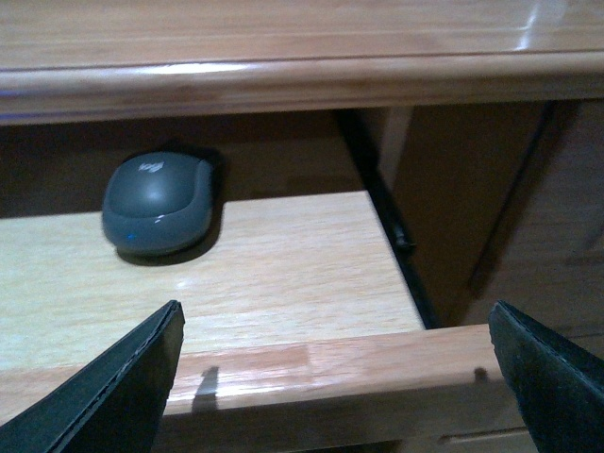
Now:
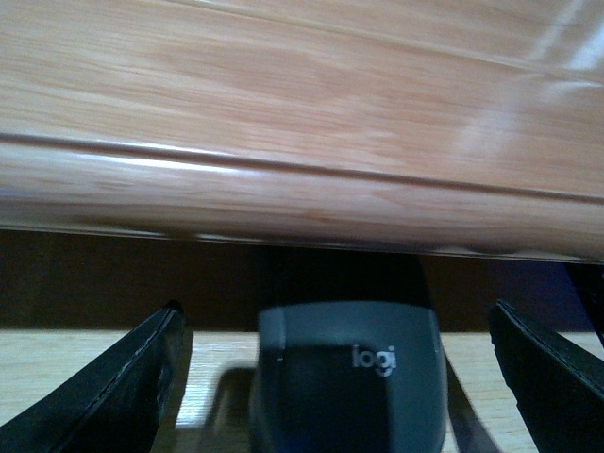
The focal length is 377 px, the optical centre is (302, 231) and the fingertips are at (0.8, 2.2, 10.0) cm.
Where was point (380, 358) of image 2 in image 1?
[154, 165]
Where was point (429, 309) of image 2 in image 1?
[203, 160]
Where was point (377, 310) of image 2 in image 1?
[163, 153]
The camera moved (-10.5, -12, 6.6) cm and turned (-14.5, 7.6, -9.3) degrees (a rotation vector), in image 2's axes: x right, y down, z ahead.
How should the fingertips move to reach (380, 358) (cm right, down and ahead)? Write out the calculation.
In image 1: (154, 165)
Lens distortion: small
Without the rotation = (154, 165) rotated by (14.5, -7.6, 9.3) degrees = (99, 19)
Shift in y = 19 - 358 = -339 px
Pixels from centre = 19 - 231 = -212 px
Depth = (focal length × move down - pixels from centre × move ahead) / shift = (377 × (-12) - (-212) × 6.6) / (-339) = (-4524 - (-1399.2)) / (-339) = -3124.8 / (-339) = 9.2 cm
Right of the camera = (x - centre x) × depth / focal length = (380 - 302) × 9.2 / 377 = 1.9 cm
Down from the camera = (y - centre y) × depth / focal length = (358 - 231) × 9.2 / 377 = 3.1 cm
Offset = (right, down, depth) - fingertips = (1.9, 3.1, 9.2) - (0.8, 2.2, 10.0) = (1.1, 0.9, -0.8) cm
Is that point where the fingertips would close? yes
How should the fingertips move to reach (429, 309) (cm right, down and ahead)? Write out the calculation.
In image 1: (203, 160)
Lens distortion: small
Without the rotation = (203, 160) rotated by (14.5, -7.6, 9.3) degrees = (158, 26)
Shift in y = 26 - 309 = -283 px
Pixels from centre = 26 - 231 = -205 px
Depth = (focal length × move down - pixels from centre × move ahead) / shift = (377 × (-12) - (-205) × 6.6) / (-283) = (-4524 - (-1353)) / (-283) = -3171 / (-283) = 11.2 cm
Right of the camera = (x - centre x) × depth / focal length = (429 - 302) × 11.2 / 377 = 3.8 cm
Down from the camera = (y - centre y) × depth / focal length = (309 - 231) × 11.2 / 377 = 2.3 cm
Offset = (right, down, depth) - fingertips = (3.8, 2.3, 11.2) - (0.8, 2.2, 10.0) = (3.0, 0.1, 1.2) cm
Is that point where the fingertips would close? maybe
